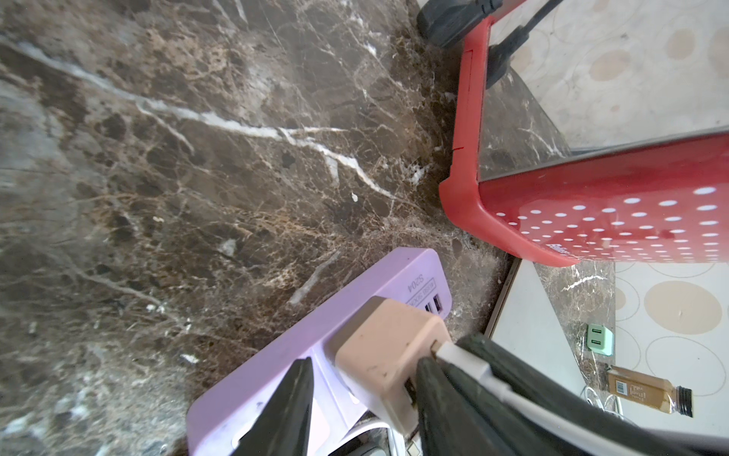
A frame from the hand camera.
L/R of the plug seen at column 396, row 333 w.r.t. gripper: right
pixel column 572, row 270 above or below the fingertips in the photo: above
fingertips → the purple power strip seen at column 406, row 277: 7.3 cm
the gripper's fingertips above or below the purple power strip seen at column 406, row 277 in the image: below
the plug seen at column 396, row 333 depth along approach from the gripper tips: 1.5 cm
